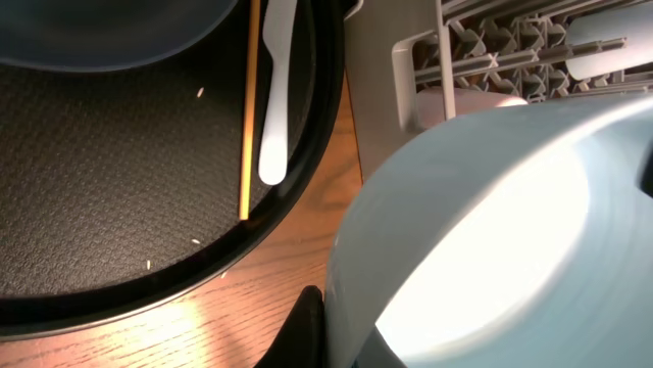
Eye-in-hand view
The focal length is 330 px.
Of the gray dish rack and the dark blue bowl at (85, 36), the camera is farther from the gray dish rack.
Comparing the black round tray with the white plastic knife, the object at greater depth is the white plastic knife.
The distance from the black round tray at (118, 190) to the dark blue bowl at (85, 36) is 0.092 m.
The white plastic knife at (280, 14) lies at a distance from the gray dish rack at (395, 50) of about 0.089 m.
